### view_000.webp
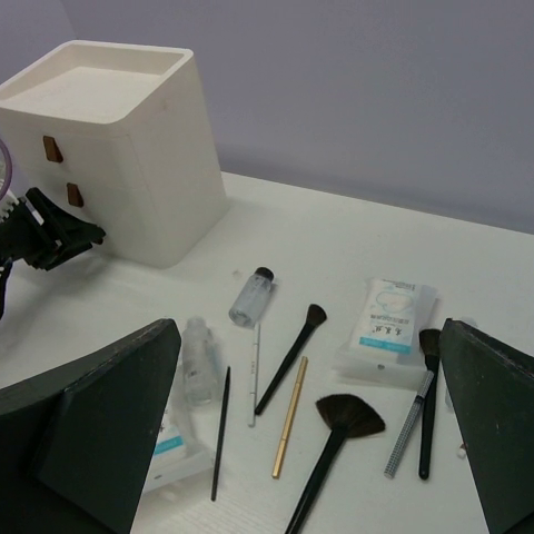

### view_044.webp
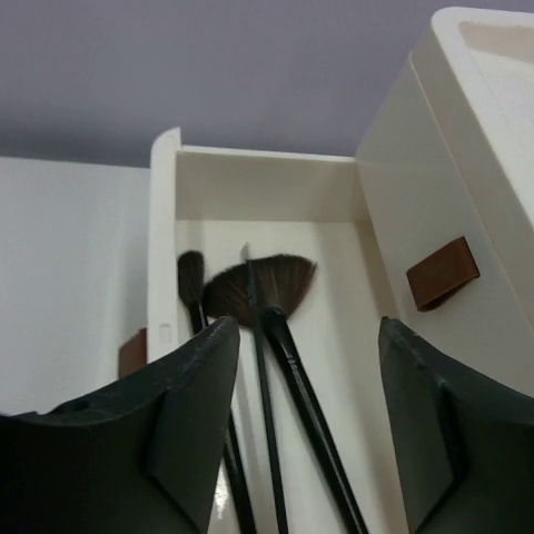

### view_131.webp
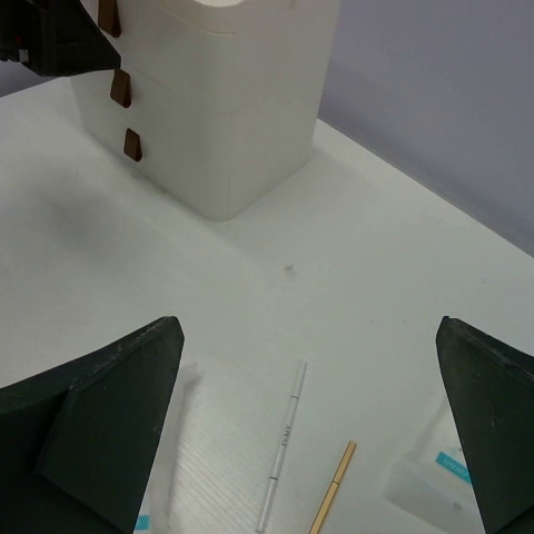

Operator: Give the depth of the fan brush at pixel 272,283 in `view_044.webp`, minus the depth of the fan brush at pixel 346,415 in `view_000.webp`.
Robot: -20.2 cm
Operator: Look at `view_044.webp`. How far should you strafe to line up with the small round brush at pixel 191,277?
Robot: left: 7.3 cm
